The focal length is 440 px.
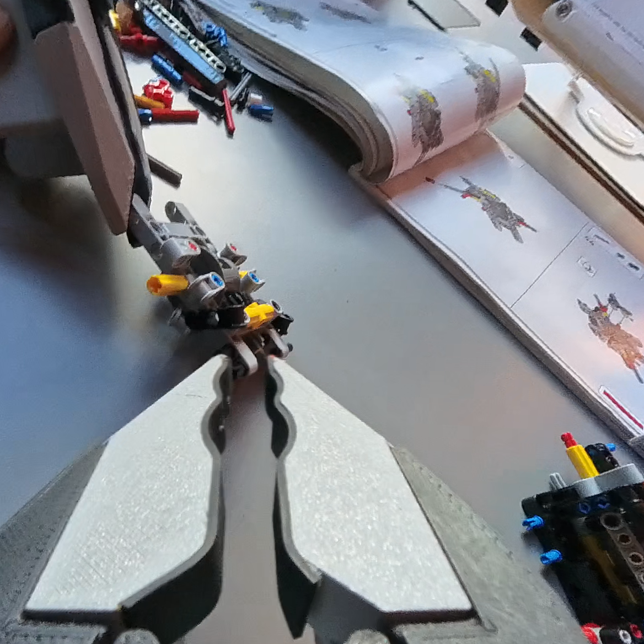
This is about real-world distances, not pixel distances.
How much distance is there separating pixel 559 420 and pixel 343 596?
255 millimetres

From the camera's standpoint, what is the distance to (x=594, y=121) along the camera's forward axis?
0.586 meters

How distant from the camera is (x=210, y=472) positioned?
82 mm

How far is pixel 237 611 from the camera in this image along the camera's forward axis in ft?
0.446

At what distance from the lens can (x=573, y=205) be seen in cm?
44.6

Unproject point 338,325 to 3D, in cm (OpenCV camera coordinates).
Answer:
(0.5, 0.6, 24.2)

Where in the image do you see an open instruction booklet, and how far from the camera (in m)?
(379, 64), 0.345 m

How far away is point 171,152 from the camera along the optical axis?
0.865 feet

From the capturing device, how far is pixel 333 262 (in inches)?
10.67

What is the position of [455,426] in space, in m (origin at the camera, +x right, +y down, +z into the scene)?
(0.065, 0.058, 0.237)

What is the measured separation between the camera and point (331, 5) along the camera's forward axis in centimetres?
46.0

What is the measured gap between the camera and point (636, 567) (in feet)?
0.633
